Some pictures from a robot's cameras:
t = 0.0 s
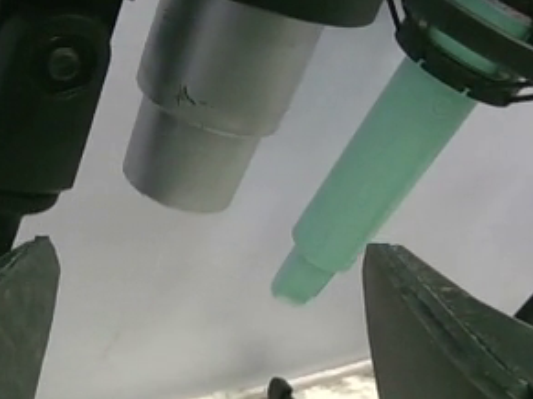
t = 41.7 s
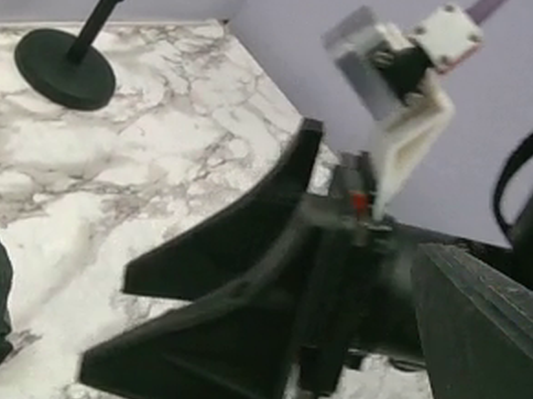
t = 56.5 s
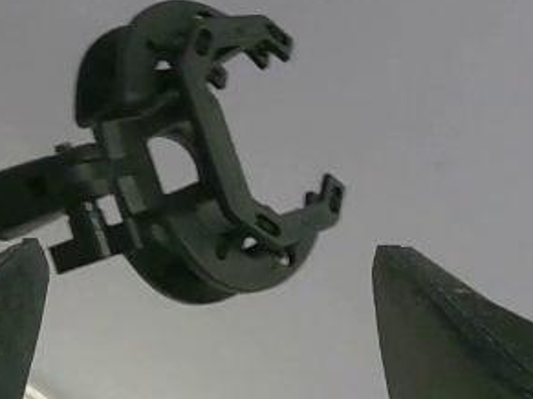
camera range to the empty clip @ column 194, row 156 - 9 in.
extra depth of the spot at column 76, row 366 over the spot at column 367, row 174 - 6 in.
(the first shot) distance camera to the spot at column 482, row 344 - 4 in.
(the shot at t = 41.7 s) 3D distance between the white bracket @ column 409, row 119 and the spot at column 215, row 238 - 5 in.
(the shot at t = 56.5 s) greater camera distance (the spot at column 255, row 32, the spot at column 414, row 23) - The spot at column 414, row 23.
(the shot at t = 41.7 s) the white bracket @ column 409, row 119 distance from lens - 11 in.
